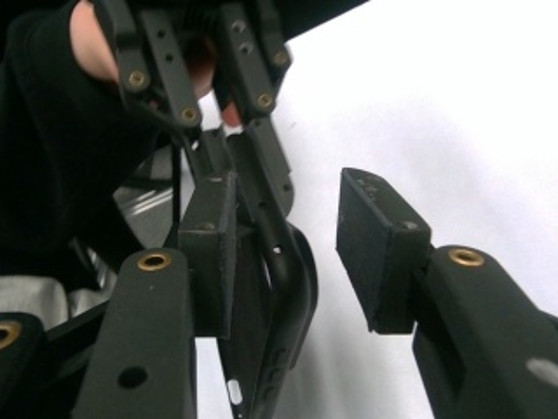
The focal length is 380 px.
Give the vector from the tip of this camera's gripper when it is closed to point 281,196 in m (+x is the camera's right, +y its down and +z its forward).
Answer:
(-0.002, -0.012, 0.040)

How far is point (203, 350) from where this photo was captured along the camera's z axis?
27.8cm

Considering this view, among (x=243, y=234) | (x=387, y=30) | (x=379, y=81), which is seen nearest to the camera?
(x=243, y=234)

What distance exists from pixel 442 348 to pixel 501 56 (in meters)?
0.33

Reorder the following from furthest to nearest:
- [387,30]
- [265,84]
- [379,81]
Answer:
1. [387,30]
2. [379,81]
3. [265,84]

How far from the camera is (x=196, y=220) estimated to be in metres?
0.08

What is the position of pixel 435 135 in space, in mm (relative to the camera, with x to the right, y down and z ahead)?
(122, -58, 304)

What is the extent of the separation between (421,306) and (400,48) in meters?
0.36

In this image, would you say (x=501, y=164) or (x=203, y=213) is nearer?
(x=203, y=213)

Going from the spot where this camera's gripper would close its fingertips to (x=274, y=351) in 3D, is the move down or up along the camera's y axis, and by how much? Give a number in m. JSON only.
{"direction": "down", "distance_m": 0.045}

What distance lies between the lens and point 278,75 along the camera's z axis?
0.17 m

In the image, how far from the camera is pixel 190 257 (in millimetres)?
77

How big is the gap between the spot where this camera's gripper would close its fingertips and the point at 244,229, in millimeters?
28

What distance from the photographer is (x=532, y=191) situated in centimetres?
24.9

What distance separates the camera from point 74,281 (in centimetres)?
41.9

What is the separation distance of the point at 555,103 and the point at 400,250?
0.906 feet

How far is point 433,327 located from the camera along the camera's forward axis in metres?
0.07

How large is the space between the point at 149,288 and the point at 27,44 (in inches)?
10.45

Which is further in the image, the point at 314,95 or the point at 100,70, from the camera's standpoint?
the point at 314,95

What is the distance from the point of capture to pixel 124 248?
0.50 metres

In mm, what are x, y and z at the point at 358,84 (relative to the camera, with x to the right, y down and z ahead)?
(77, -122, 374)

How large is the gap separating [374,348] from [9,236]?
34.2 centimetres

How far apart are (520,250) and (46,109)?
32.8cm

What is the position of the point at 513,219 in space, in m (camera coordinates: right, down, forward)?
(0.147, 0.006, 0.244)

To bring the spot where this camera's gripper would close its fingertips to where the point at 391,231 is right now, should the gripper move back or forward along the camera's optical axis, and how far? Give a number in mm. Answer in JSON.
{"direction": "back", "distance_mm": 36}

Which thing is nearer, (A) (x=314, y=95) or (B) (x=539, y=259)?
(B) (x=539, y=259)

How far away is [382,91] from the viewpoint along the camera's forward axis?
0.35 m
